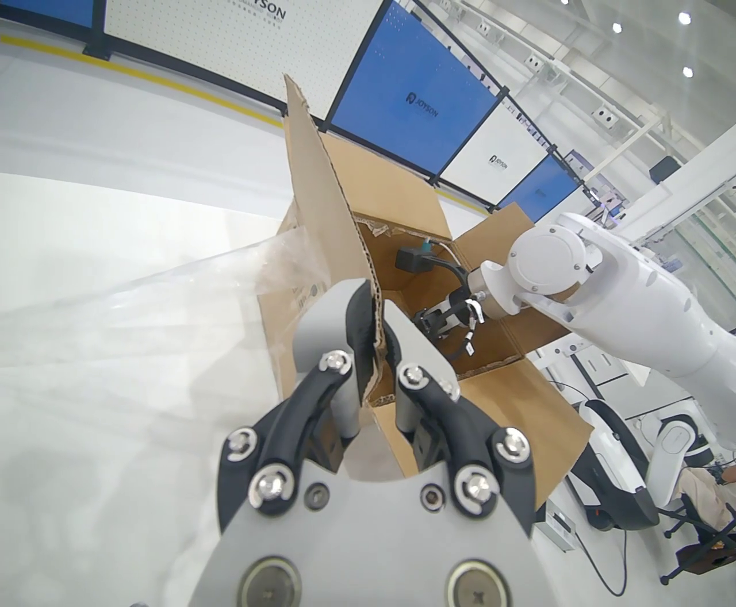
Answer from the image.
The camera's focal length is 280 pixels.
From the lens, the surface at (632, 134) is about 4.76 meters away.
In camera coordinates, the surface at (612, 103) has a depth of 4.62 meters.
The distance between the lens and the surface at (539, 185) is 3.86 meters.
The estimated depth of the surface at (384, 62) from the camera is 2.04 meters.
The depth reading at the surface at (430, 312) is 0.40 meters.
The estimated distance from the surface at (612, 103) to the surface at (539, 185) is 2.96 meters.
